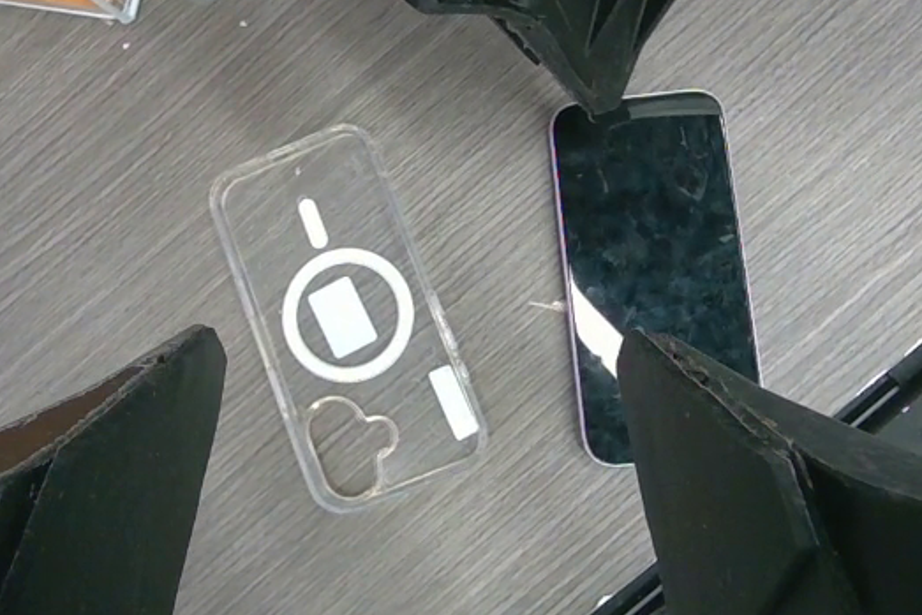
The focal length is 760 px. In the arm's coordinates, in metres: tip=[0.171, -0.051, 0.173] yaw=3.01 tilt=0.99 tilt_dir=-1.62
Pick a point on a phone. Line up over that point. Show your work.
Phone: at (647, 208)
Spot straight below the gripper: (485, 341)
Gap right in the image ≈ 0.066 m
Gap up in the image ≈ 0.053 m
Image right, in the arm's axes = (cos(yaw), sin(yaw)) = (cos(3.01), sin(3.01)) = (-0.991, 0.131)
Image up, in the arm's axes = (-sin(yaw), cos(yaw)) = (-0.131, -0.991)
Move = gap right × image right + gap up × image up = 0.066 × (-0.991, 0.131) + 0.053 × (-0.131, -0.991) = (-0.072, -0.044) m
Goal = tip + move = (0.171, -0.051) + (-0.072, -0.044) = (0.099, -0.095) m
Distance to move = √((-0.072)² + (-0.044)²) = 0.084 m
Lined up to begin with (within 0.02 m)? 0.084 ≥ 0.02, so no
